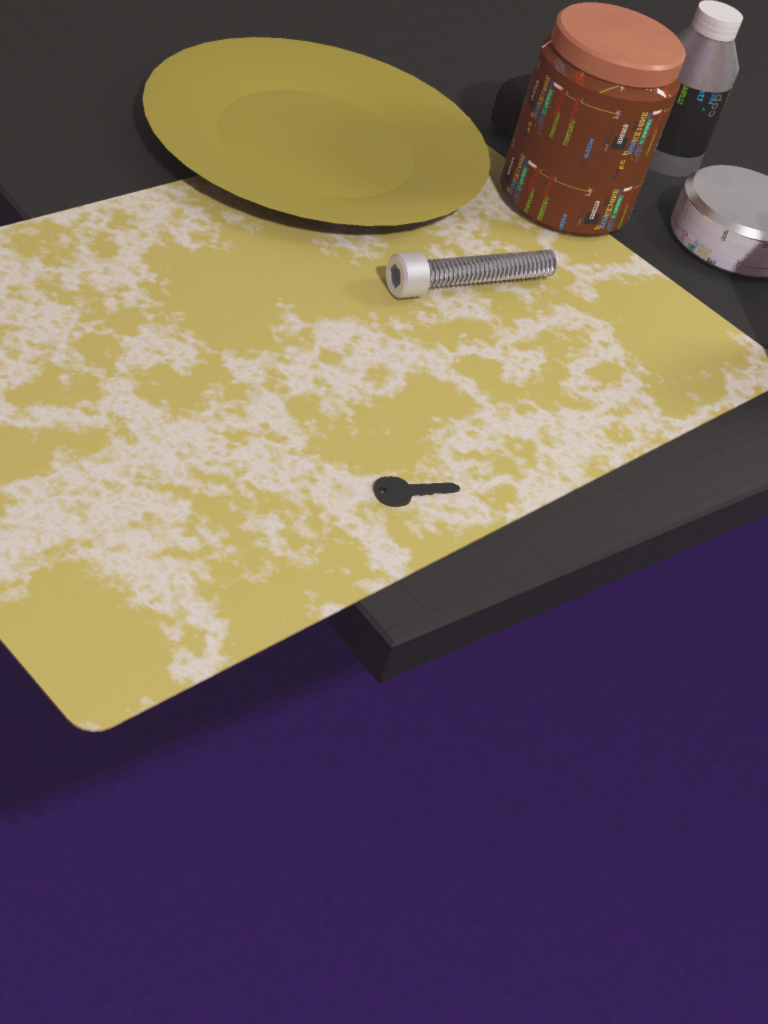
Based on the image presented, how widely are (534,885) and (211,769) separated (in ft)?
1.26

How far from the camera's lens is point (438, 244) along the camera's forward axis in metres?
0.91

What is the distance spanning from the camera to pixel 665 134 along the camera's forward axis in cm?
102.2

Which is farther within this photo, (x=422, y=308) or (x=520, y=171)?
(x=520, y=171)

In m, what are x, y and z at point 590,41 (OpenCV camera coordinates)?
(0.120, -0.272, 0.881)

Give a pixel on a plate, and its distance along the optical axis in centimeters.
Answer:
[316,131], 96.6 centimeters

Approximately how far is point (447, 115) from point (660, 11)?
1.118 ft

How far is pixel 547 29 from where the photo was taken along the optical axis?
1169mm

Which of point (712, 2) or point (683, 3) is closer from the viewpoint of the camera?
point (712, 2)

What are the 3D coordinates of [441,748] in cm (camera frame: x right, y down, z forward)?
(6.8, 28.1, 180.8)

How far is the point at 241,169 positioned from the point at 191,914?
91.7 centimetres

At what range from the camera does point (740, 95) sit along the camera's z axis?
116.0cm

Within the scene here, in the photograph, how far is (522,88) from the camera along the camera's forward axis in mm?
1010

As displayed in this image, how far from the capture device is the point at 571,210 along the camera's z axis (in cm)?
93.2

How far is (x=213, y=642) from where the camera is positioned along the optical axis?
25.28 inches

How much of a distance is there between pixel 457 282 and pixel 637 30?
0.639 ft

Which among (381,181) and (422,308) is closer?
(422,308)

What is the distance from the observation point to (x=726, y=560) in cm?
217.6

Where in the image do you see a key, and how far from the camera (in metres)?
(405, 491), 0.735 metres
